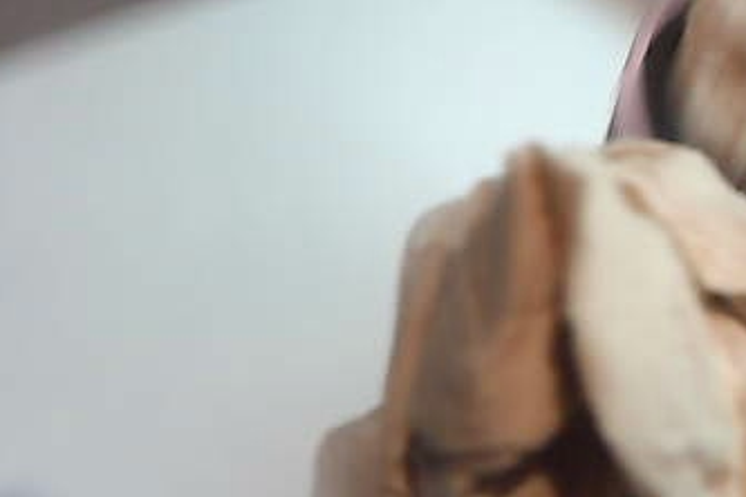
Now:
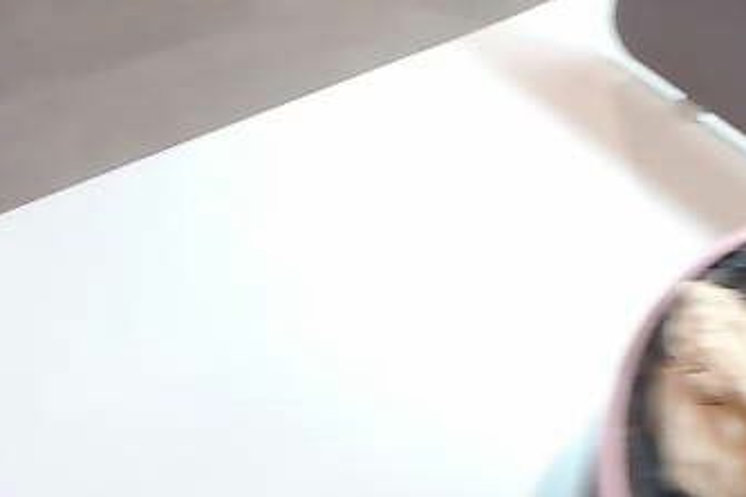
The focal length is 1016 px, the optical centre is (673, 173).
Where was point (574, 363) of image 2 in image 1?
hidden
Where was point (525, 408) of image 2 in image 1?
hidden
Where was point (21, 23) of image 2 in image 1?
out of view
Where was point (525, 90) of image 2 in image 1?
out of view
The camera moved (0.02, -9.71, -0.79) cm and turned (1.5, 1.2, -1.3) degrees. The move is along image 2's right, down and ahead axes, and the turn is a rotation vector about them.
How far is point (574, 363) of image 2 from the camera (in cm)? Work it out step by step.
In image 1: hidden, so can't triangulate
Depth by eye ≈ 67.3 cm
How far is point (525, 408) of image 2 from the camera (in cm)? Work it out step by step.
In image 1: hidden, so can't triangulate
Depth by eye ≈ 64.1 cm
